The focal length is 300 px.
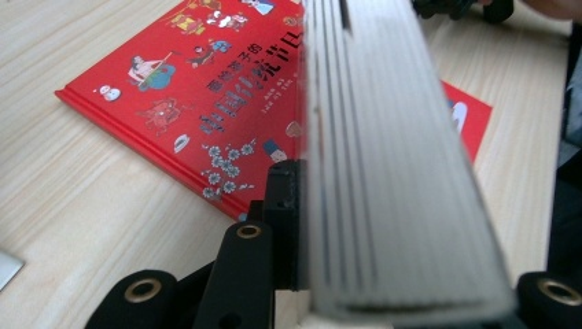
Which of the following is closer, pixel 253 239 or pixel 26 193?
pixel 253 239

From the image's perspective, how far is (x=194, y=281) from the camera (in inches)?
2.77

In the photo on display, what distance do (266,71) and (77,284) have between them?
0.166 metres

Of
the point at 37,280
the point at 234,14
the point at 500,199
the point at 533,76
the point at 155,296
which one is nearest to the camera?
the point at 155,296

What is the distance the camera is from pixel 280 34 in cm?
22.8

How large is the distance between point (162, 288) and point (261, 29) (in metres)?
0.211

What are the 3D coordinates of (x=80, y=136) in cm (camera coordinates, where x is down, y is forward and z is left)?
(-1.8, 18.4, 13.1)

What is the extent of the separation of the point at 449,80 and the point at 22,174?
0.997 feet

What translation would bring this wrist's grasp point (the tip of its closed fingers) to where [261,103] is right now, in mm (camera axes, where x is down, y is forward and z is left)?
(-48, 83, 29)

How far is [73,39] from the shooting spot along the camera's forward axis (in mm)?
216

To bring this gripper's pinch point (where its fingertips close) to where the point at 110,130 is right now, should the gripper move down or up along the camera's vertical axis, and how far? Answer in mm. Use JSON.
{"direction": "up", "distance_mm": 28}

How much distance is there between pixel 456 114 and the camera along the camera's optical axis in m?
0.215

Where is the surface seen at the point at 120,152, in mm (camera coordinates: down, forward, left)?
(-7, 182, 105)

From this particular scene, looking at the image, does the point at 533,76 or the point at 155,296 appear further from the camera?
the point at 533,76

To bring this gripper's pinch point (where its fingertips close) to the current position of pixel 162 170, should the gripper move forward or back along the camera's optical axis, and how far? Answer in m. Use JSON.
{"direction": "forward", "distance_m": 0.064}

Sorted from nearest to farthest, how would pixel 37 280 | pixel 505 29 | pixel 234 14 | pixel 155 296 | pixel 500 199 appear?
pixel 155 296 < pixel 37 280 < pixel 500 199 < pixel 234 14 < pixel 505 29

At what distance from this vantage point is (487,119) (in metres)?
0.218

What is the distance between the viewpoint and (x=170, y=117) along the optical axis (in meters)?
0.184

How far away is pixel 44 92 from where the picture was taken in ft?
0.636

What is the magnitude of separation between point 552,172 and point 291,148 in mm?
194

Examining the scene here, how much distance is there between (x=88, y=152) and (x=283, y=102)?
124 millimetres

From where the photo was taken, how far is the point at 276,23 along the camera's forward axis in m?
0.233

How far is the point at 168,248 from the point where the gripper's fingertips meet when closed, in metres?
0.098

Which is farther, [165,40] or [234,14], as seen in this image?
[234,14]

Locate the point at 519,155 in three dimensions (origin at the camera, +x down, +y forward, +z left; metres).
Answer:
(-0.007, 0.219, -0.169)

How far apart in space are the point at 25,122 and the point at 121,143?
0.060 metres

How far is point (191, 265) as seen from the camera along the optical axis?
159 mm
